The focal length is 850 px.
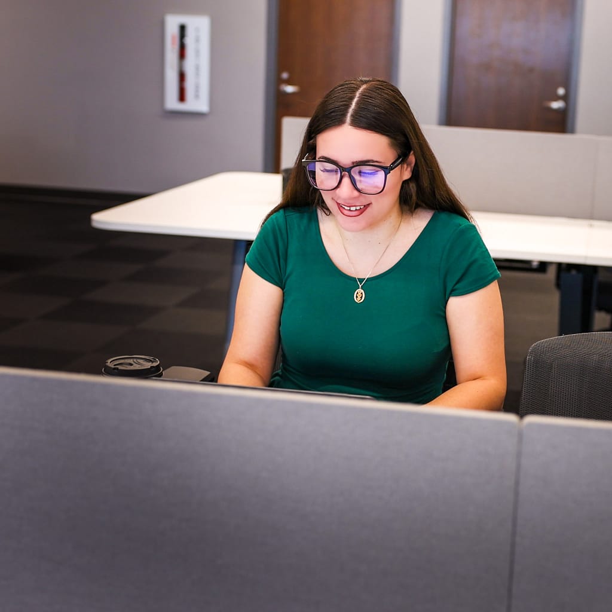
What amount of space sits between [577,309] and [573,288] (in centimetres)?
7

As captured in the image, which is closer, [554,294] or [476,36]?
[554,294]

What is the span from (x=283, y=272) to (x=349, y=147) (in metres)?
0.27

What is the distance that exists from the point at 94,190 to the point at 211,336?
3.87 m

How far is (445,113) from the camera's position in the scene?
6.70 metres

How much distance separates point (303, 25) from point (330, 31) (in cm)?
22

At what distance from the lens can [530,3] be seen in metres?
6.35

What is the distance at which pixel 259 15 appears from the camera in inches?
265

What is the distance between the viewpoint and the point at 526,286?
507 centimetres

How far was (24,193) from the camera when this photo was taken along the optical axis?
752cm

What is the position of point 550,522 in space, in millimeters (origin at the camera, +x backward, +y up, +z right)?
(-619, -157, 178)

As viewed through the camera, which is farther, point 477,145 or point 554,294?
point 554,294

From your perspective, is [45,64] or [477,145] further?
[45,64]

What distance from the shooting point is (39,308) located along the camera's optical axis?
4.27m

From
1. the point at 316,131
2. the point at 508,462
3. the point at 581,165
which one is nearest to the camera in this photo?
the point at 508,462

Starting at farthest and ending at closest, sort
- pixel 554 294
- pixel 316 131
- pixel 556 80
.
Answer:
pixel 556 80 > pixel 554 294 > pixel 316 131

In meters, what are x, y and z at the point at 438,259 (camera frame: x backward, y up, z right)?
(-1.46, 0.08, 0.23)

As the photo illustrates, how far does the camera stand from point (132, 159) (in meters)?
7.21

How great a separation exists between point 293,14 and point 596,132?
2.52 metres

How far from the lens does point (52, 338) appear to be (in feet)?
12.4

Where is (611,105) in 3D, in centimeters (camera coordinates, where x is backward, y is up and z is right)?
(-636, 150, 228)

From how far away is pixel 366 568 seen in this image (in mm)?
661

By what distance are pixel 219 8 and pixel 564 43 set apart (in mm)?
2700
